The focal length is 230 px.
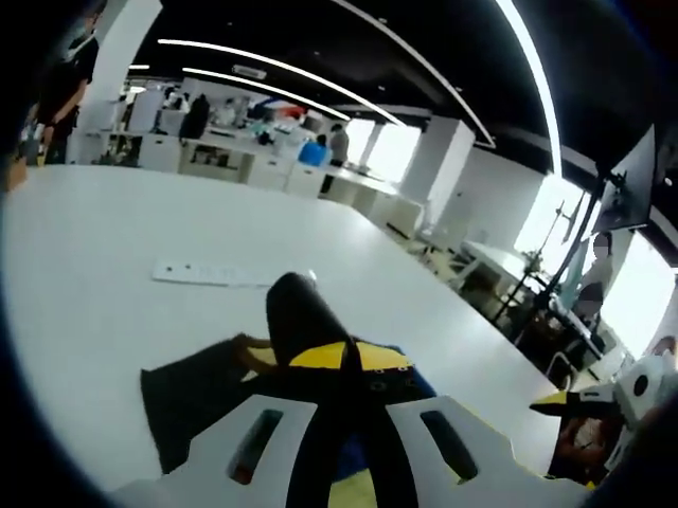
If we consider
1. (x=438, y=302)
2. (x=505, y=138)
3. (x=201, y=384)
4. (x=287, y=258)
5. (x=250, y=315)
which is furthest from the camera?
(x=505, y=138)

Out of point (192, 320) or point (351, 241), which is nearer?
point (192, 320)

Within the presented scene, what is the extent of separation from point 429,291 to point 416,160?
14.174ft

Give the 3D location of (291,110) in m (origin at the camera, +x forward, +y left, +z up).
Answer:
(5.303, 1.588, 3.896)

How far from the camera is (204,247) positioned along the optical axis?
0.360 m

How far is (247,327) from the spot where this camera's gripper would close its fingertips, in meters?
0.190

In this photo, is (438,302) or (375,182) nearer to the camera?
(438,302)

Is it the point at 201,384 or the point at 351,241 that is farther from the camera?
the point at 351,241

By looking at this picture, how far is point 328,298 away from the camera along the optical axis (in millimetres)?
387

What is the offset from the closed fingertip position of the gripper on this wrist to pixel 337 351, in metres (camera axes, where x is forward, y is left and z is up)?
(-0.025, 0.003, 0.002)

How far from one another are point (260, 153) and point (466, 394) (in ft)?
7.354

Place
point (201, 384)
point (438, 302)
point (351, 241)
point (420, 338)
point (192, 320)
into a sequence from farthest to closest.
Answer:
1. point (351, 241)
2. point (438, 302)
3. point (420, 338)
4. point (192, 320)
5. point (201, 384)

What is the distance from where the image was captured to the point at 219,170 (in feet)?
11.590

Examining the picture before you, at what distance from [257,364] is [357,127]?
6863 millimetres

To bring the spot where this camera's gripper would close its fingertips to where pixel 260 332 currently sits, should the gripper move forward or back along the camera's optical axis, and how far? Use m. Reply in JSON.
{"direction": "forward", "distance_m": 0.135}

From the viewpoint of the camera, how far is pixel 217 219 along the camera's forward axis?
1.540 ft

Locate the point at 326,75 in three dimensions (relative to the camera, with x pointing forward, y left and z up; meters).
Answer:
(3.983, 0.494, 3.959)

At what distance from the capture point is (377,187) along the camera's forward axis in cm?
302.1

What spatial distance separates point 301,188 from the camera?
2272 millimetres

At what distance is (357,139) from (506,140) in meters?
4.045

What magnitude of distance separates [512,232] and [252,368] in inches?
187.24

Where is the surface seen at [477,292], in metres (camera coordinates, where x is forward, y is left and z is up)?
(2.243, -1.474, -0.495)

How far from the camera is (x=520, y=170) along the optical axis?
3.438 m

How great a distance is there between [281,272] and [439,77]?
346.0 centimetres

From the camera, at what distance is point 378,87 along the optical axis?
3.876 m

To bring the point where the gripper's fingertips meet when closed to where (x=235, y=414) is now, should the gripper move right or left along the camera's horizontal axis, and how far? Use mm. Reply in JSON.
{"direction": "left", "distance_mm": 32}

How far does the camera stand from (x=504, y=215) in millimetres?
3720
